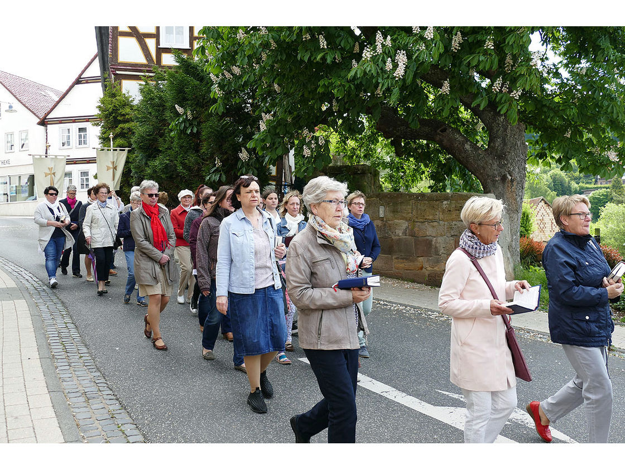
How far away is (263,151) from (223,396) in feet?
22.4

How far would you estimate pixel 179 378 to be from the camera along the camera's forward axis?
538cm

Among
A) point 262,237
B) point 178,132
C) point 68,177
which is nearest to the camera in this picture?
point 262,237

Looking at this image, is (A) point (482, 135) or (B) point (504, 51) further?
(A) point (482, 135)

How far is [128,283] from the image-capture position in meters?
9.01

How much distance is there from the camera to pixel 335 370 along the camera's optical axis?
3262mm

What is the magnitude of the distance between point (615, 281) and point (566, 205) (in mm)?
594

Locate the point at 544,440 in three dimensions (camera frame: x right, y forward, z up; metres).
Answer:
(1.73, 4.07, -1.54)

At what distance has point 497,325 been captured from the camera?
3256mm

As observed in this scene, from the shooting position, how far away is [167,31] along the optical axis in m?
25.5

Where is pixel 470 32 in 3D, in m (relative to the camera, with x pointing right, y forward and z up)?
(2.45, 8.42, 3.12)

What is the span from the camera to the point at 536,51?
8.52m

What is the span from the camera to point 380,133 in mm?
15242

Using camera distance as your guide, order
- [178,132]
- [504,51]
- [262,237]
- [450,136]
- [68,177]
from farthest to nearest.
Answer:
[68,177] → [178,132] → [450,136] → [504,51] → [262,237]

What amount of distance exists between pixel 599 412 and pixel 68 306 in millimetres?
7567

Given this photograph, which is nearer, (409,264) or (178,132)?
(409,264)

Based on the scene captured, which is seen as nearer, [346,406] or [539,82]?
[346,406]

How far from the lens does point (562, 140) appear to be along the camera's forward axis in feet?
32.5

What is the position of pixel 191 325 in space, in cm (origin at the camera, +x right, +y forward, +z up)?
(-169, 759, -126)

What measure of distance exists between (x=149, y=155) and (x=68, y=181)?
2665 centimetres

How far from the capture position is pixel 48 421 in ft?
13.6

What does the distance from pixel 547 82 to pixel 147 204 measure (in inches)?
292

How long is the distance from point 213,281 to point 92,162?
121 ft
